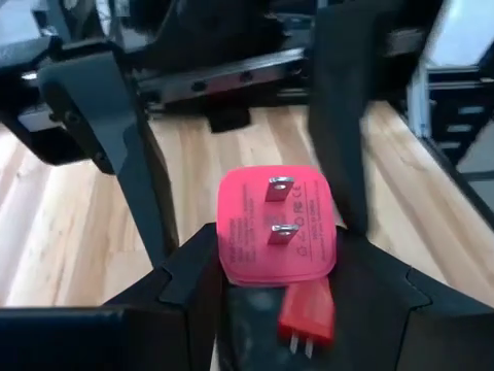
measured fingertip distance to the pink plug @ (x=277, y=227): 2.1 cm
